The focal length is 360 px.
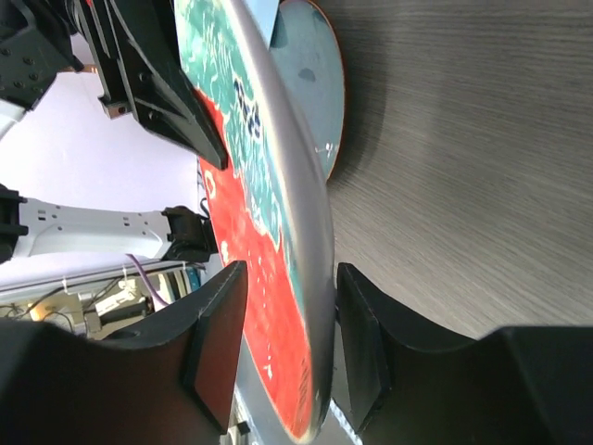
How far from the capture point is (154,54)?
213 millimetres

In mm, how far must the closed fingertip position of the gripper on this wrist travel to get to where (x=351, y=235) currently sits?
239

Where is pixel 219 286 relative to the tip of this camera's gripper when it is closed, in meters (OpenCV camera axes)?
(-0.021, 0.001, -0.042)

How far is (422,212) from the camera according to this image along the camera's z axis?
0.292 m

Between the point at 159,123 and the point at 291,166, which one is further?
the point at 159,123

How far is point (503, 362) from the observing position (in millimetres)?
34

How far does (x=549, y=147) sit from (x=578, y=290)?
0.081m

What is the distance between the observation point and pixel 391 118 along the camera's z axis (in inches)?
12.04

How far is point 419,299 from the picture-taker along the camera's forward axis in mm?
308

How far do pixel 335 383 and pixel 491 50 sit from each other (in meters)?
0.384

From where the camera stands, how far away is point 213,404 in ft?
0.277

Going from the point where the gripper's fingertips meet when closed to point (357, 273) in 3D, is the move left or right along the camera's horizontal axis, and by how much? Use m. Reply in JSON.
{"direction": "right", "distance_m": 0.023}

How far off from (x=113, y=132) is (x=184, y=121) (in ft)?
2.118

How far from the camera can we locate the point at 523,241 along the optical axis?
223mm

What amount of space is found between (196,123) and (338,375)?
340 millimetres

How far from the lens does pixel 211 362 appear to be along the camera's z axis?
8.3cm

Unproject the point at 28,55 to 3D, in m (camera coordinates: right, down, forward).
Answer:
(-0.197, -0.122, 0.262)

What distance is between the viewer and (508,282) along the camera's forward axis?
23.6 cm

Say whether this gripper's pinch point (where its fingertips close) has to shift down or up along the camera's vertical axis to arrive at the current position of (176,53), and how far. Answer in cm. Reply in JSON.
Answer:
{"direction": "up", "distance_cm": 12.1}

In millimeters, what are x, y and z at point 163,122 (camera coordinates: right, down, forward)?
(-96, -71, 259)

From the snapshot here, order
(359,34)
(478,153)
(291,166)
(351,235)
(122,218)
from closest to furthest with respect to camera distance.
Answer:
(291,166) → (478,153) → (359,34) → (351,235) → (122,218)

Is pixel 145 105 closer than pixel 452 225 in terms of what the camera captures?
Yes

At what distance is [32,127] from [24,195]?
146 mm

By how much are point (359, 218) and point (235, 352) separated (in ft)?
0.865

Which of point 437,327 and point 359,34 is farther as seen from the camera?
point 359,34

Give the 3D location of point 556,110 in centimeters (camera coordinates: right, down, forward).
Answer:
(14.2, -6.1, 19.7)

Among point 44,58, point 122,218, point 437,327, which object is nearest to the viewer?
point 437,327
